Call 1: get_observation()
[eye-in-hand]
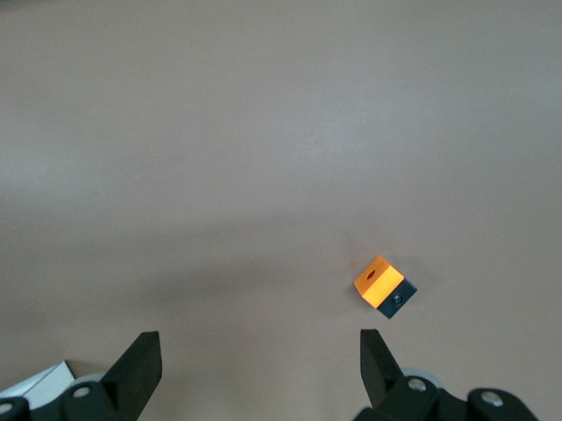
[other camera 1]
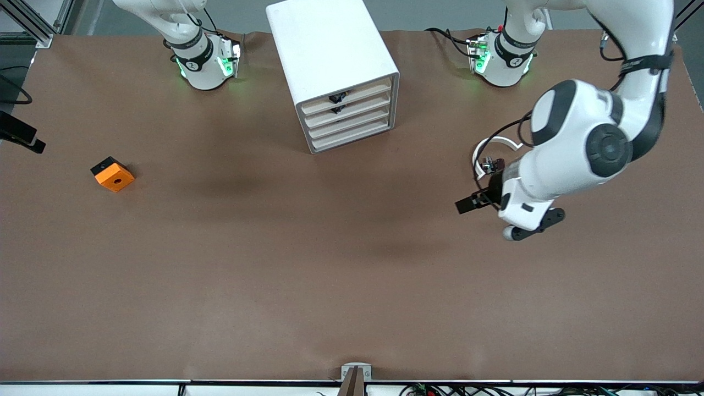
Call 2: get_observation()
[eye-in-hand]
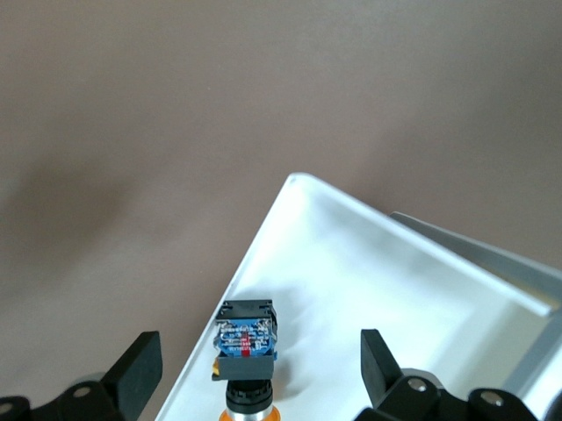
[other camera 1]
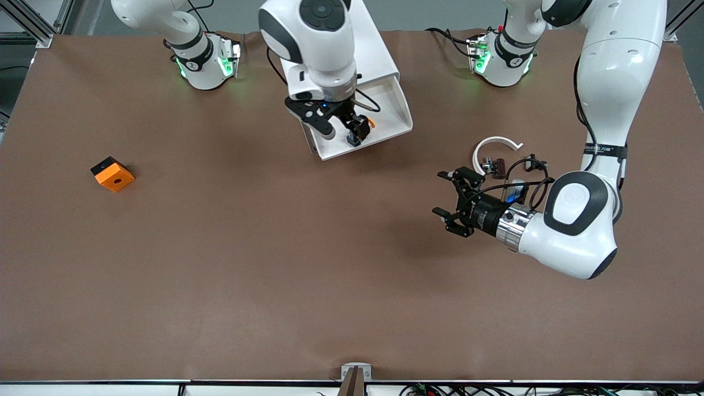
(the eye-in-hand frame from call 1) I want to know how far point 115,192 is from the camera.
The camera sees point 115,192 at a depth of 24.7 inches.
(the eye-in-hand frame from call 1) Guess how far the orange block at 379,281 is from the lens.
Looking through the camera, the orange block at 379,281 is about 22.3 inches away.
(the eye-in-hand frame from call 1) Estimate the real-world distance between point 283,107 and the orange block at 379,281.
The straight-line distance between point 283,107 and the orange block at 379,281 is 13.6 inches.
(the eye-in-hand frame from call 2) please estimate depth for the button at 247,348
Relative to the camera, the button at 247,348 sits at a depth of 8.6 inches.
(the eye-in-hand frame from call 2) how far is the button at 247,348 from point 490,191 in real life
The Euclidean distance from point 490,191 to the button at 247,348 measures 14.6 inches.
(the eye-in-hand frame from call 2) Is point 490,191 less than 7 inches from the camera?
nope
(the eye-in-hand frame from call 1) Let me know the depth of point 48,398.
Point 48,398 sits 23.6 inches from the camera.
